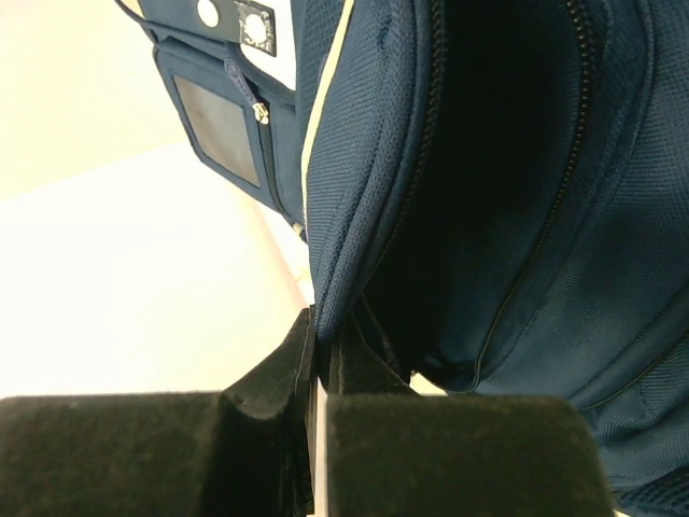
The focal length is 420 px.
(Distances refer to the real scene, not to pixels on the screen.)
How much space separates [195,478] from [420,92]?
0.078m

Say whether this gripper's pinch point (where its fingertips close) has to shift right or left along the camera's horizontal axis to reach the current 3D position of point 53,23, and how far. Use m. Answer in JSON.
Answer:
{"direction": "left", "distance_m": 0.338}

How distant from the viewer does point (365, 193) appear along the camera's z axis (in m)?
0.095

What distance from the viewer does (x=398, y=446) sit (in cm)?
3.1

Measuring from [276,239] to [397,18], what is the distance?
2.473ft

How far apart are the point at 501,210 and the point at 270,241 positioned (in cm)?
72.6

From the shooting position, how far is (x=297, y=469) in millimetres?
60

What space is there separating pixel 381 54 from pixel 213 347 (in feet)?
2.460

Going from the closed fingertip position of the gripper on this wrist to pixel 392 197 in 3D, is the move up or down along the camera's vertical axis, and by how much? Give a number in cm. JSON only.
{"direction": "up", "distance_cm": 3.4}

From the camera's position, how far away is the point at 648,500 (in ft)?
0.497

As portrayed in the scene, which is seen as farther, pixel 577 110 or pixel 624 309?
pixel 624 309

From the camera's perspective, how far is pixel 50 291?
2.364 ft

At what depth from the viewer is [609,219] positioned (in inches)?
4.60

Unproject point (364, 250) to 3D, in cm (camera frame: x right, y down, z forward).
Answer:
(0.4, -0.3, 9.9)

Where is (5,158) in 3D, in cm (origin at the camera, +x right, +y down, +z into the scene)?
(-52.3, -15.7, 63.7)

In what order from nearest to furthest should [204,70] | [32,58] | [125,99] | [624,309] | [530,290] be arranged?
[624,309] → [530,290] → [204,70] → [32,58] → [125,99]

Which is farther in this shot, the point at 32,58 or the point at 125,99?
the point at 125,99

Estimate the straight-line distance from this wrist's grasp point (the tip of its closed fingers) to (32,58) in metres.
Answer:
0.594

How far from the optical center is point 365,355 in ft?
0.320

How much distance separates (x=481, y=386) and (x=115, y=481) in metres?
0.188

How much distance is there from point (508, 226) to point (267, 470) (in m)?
0.112

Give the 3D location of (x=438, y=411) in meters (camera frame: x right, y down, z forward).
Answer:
(0.007, 0.012, 0.033)

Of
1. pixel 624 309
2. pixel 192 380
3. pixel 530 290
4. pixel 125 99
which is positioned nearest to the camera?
pixel 624 309

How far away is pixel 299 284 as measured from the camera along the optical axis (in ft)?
2.686

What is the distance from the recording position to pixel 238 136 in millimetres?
306

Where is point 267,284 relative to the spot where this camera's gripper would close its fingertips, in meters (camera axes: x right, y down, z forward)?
(-0.149, 0.025, 0.664)

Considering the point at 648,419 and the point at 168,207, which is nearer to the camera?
the point at 648,419
